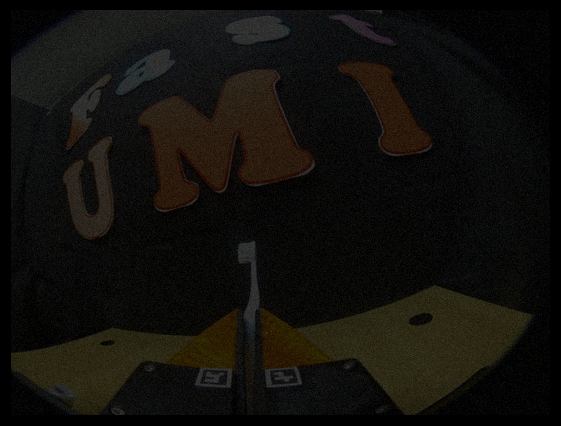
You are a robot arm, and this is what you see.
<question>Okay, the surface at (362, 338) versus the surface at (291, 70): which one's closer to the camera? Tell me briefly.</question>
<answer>Going with the surface at (362, 338).</answer>
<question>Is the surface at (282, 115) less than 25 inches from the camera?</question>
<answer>yes</answer>
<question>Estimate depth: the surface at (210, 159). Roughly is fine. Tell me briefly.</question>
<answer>Depth: 18 inches.</answer>
